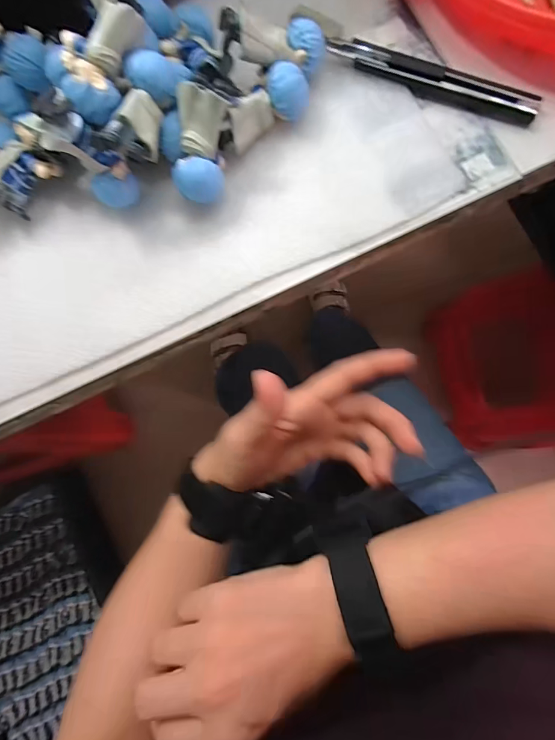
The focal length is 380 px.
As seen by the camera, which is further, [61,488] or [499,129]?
[61,488]

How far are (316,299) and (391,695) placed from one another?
814 mm

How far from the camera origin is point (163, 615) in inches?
9.22

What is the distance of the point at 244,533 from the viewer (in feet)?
0.936

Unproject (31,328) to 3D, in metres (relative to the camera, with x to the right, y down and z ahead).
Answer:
(-0.158, -0.027, 0.242)

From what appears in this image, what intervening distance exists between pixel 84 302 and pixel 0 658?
1.074 metres

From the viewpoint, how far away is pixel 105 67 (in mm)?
200

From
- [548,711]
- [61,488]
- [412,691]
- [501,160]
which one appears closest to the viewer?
[548,711]

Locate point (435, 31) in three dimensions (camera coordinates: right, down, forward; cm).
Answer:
(10.4, -22.3, 24.9)

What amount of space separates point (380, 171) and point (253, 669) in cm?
28.5

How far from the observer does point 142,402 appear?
3.414ft

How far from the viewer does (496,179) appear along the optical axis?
232 millimetres

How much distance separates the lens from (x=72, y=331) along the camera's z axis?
24.0cm

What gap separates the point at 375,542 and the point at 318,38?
293mm

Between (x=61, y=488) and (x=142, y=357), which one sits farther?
(x=61, y=488)

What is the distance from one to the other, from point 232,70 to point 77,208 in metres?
0.131

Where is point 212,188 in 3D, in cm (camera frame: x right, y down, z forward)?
(-3.9, -10.9, 22.6)

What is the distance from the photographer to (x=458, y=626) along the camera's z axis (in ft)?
0.598

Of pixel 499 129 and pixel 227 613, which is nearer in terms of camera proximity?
pixel 227 613

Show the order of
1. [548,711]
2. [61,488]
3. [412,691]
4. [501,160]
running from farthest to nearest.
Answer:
1. [61,488]
2. [501,160]
3. [412,691]
4. [548,711]

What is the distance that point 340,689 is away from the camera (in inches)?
7.96

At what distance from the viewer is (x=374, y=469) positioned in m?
0.249

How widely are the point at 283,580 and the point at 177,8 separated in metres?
0.362
